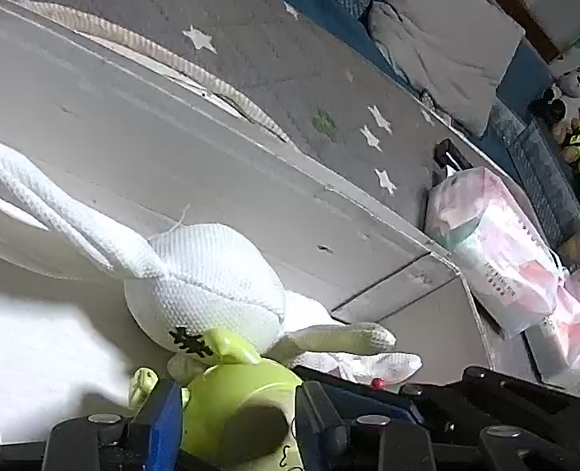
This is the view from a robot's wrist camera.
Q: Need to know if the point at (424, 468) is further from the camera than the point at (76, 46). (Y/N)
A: N
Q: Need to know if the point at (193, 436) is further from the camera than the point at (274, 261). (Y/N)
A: N
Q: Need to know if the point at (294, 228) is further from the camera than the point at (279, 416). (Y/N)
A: Y
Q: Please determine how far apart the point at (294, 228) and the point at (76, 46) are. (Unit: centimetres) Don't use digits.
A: twelve centimetres
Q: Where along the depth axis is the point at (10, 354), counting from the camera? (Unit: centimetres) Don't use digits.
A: seventeen centimetres
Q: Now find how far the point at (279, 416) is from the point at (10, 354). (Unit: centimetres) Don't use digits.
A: nine centimetres
